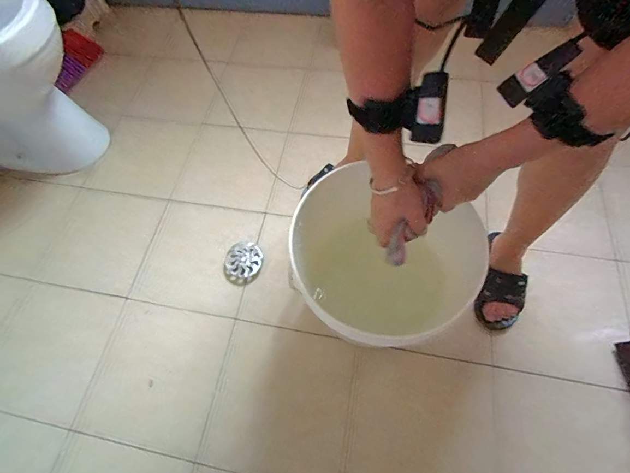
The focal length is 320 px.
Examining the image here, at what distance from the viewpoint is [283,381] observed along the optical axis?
716 mm

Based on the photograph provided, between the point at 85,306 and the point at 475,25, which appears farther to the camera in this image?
the point at 85,306

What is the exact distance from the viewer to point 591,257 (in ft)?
2.64

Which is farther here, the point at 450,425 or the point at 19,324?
the point at 19,324

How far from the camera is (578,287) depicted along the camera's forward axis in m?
0.79

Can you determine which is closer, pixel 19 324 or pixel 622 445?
pixel 622 445

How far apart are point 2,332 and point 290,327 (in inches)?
28.82

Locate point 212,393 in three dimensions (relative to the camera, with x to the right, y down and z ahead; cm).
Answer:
(-22.8, 34.9, 71.1)

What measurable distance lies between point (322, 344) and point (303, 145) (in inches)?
23.13

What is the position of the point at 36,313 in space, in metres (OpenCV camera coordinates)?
(-0.751, 0.208, 0.861)

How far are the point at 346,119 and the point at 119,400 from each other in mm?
962

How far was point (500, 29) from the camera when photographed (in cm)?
43.4

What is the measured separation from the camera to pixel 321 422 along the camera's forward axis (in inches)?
26.64

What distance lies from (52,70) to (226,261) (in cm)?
63.5

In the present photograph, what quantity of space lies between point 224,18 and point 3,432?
1.46 metres

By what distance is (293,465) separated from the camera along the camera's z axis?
63.0cm

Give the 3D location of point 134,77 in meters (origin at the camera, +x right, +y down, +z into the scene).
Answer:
(-0.652, -0.572, 1.152)

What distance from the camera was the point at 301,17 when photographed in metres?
1.34

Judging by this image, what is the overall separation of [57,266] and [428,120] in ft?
3.40

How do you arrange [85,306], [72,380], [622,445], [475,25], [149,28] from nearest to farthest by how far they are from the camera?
1. [475,25]
2. [622,445]
3. [72,380]
4. [85,306]
5. [149,28]

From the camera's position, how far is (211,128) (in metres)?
1.03

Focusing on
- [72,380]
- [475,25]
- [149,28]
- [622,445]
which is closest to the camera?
[475,25]

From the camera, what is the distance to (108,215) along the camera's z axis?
0.98 metres
